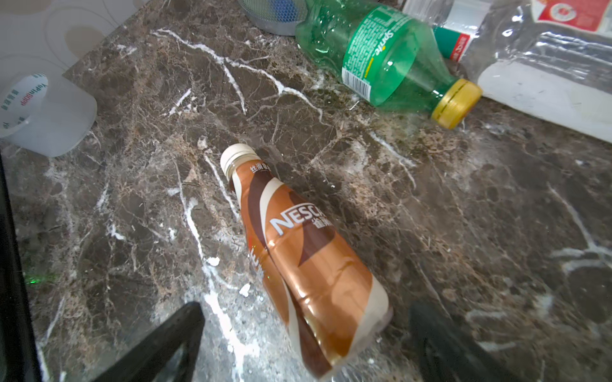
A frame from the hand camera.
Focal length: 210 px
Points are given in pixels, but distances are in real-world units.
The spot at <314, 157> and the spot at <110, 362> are 0.242 m apart.
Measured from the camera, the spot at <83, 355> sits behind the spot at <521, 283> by 0.048 m.
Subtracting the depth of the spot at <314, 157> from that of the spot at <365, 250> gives -0.033 m.
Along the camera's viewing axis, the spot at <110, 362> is 0.182 m out.
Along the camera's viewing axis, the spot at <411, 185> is 0.174 m out.
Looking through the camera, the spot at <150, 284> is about 0.196 m away.
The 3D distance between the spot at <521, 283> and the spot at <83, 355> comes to 0.351 m.
